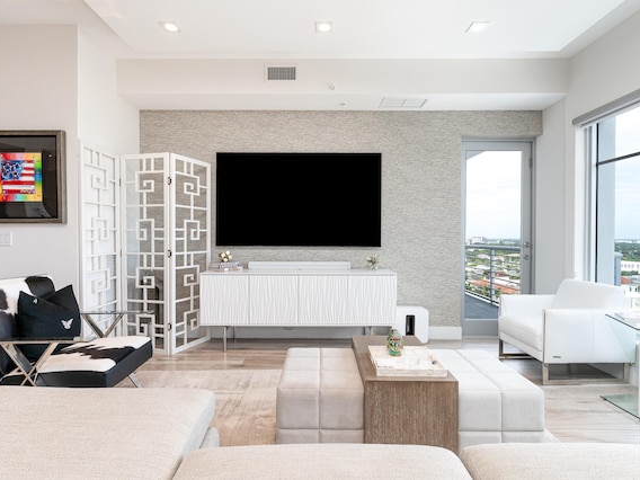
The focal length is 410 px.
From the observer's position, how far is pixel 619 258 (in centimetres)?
355

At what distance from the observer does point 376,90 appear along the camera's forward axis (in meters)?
3.98

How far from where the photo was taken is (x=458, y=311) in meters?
4.56

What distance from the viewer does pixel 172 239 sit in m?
3.90

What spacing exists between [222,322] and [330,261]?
1297 mm

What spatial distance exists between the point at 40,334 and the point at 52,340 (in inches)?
19.2

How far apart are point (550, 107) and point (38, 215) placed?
496cm

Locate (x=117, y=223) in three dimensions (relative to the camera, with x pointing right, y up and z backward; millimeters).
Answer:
(-1952, 157, -3976)

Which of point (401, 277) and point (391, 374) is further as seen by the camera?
point (401, 277)

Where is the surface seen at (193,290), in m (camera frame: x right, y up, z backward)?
(-1.32, -0.52, -4.31)

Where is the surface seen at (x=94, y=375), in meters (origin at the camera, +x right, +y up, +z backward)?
(-1.24, -0.75, -2.27)

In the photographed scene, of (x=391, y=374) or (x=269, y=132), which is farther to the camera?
(x=269, y=132)

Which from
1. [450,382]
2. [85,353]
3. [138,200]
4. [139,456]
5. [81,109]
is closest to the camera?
[139,456]

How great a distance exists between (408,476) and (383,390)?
3.11ft

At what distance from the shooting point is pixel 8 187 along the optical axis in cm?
335

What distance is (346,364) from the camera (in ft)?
7.78

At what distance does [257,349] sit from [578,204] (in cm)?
338

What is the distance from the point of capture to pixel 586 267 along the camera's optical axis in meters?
3.93

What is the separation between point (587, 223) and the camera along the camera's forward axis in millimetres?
3926

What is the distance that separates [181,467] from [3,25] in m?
3.92

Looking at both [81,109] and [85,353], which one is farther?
[81,109]

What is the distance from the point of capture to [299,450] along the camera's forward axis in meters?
1.15

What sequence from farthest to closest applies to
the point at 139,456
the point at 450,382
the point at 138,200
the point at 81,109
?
the point at 138,200, the point at 81,109, the point at 450,382, the point at 139,456
